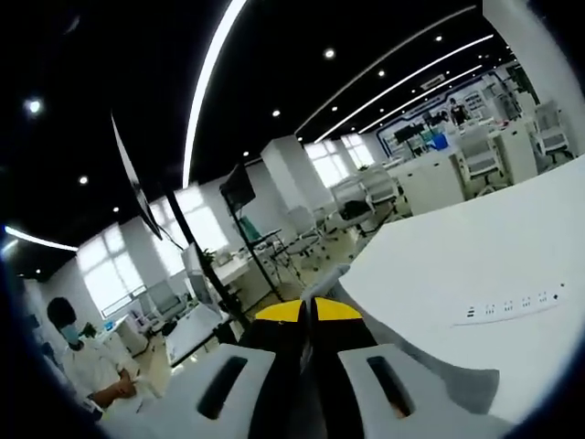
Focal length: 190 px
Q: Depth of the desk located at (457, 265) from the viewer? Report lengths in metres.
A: around 0.37 m
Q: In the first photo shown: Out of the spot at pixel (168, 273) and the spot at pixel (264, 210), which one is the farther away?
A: the spot at pixel (264, 210)
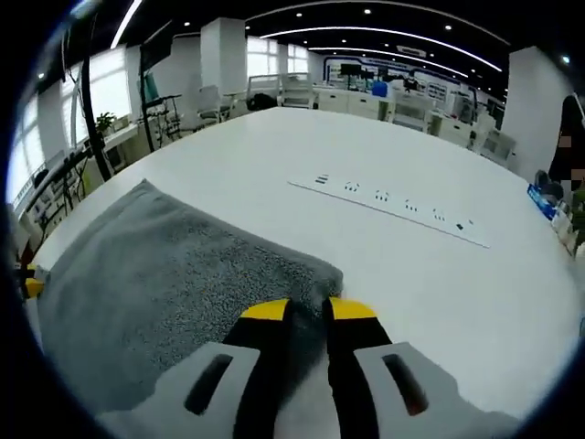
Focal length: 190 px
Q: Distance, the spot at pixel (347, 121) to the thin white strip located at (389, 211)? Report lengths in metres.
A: around 0.49 m
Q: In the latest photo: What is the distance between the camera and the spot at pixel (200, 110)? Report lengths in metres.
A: around 2.60 m
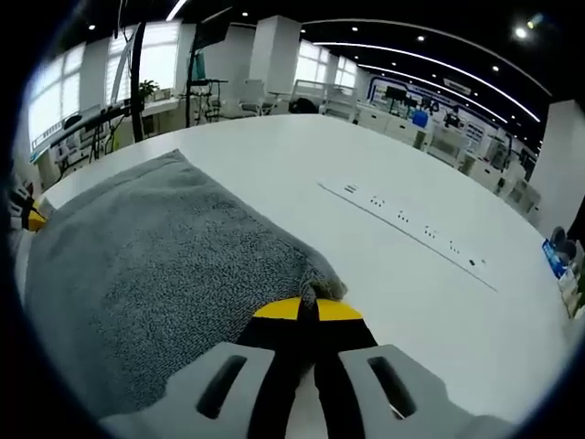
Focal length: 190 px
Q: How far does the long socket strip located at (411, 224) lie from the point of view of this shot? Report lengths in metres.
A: around 0.22 m
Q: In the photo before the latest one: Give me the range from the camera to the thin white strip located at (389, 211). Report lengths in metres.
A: around 0.22 m
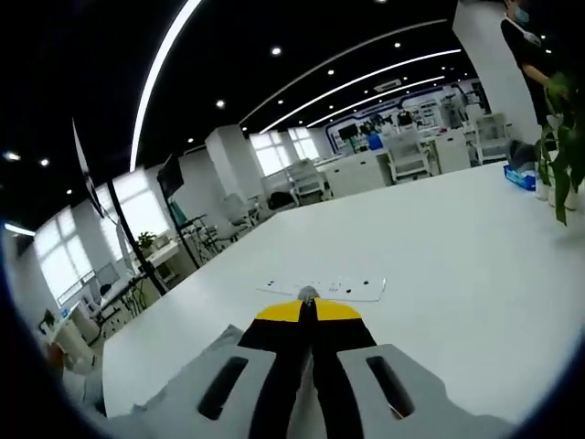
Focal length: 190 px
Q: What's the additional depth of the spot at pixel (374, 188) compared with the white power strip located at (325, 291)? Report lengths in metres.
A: around 2.12 m
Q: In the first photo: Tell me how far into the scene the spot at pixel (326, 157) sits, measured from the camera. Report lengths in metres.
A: around 5.65 m
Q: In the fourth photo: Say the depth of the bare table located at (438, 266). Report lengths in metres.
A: around 0.26 m
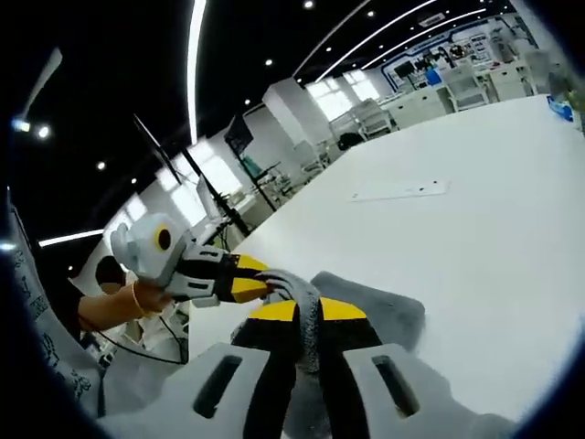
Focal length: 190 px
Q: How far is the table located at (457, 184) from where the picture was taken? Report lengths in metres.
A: around 0.27 m
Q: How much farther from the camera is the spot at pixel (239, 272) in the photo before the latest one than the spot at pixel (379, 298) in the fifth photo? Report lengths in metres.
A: 0.38 m
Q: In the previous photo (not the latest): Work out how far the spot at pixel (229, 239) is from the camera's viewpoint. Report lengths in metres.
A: around 3.06 m
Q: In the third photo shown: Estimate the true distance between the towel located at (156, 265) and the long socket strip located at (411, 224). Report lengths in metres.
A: around 0.28 m
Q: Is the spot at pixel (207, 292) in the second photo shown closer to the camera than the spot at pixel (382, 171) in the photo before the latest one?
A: yes
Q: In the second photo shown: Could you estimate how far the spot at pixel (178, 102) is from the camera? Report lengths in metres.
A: around 3.21 m
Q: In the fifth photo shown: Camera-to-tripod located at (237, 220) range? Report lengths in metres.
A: around 1.03 m
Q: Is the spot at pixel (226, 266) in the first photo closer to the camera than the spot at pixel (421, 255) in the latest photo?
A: no
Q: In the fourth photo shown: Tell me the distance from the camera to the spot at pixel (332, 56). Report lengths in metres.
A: around 2.78 m
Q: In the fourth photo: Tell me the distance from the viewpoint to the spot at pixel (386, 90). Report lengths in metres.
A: around 4.93 m
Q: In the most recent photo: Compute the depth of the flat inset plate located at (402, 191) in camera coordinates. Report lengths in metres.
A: around 0.38 m
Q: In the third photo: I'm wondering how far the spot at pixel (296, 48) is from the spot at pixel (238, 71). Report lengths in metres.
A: around 1.49 m
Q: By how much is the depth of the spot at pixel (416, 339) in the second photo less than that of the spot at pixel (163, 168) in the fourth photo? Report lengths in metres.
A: 1.50 m
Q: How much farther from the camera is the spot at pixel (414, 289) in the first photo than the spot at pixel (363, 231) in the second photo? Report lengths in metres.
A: 0.21 m
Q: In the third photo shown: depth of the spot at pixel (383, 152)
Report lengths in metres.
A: around 0.47 m
